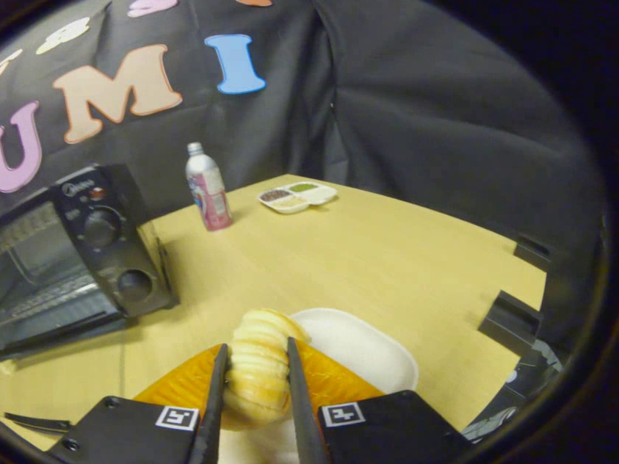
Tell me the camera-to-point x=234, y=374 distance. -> 9.9 cm
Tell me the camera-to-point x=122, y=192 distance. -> 16.7 cm
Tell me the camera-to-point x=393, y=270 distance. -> 28.8 cm
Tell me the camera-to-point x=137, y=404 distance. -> 4.5 cm
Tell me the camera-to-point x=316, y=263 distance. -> 31.7 cm
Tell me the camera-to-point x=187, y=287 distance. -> 28.5 cm
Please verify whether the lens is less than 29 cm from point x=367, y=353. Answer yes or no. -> Yes
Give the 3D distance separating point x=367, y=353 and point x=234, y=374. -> 11.4 cm
